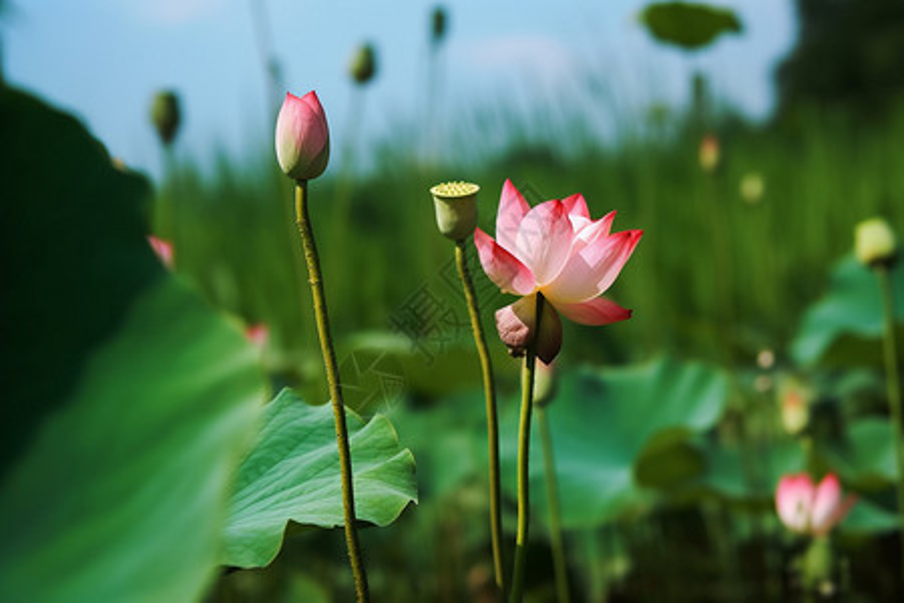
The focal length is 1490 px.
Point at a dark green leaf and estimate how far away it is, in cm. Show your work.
Pixel: (312, 477)
Opposite edges: (230, 513), (396, 443)
Size in pixels = √((396 − 230)² + (513 − 443)²) = 180 px
Real size ≈ 21.5 cm
Depth = focal length × real size / size in pixels = 1490 × 21.5 / 180 = 178.0 cm
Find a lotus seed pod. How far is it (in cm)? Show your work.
Pixel: (455, 210)
Opposite edges: (453, 183), (459, 240)
Size in pixels = √((459 − 453)² + (240 − 183)²) = 57 px
Real size ≈ 5.9 cm
Depth = focal length × real size / size in pixels = 1490 × 5.9 / 57 = 154.2 cm
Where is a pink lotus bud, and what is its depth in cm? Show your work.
Pixel: (302, 137)
Opposite edges: (302, 97), (304, 179)
Size in pixels = √((304 − 302)² + (179 − 97)²) = 82 px
Real size ≈ 8.3 cm
Depth = focal length × real size / size in pixels = 1490 × 8.3 / 82 = 150.8 cm
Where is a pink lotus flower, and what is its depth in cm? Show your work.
Pixel: (553, 268)
Opposite edges: (549, 362), (555, 199)
Size in pixels = √((555 − 549)² + (362 − 199)²) = 163 px
Real size ≈ 17.7 cm
Depth = focal length × real size / size in pixels = 1490 × 17.7 / 163 = 161.8 cm
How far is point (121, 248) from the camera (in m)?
1.345
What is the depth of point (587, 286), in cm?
160.5
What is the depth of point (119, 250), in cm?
134.4
